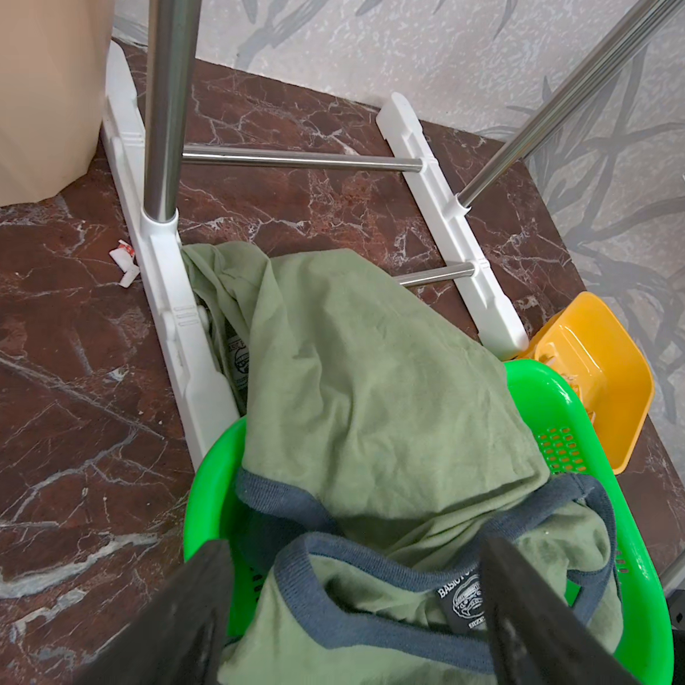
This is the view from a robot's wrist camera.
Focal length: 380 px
the green basket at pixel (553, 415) L-R distance from jaws: Right by 20.5 centimeters.
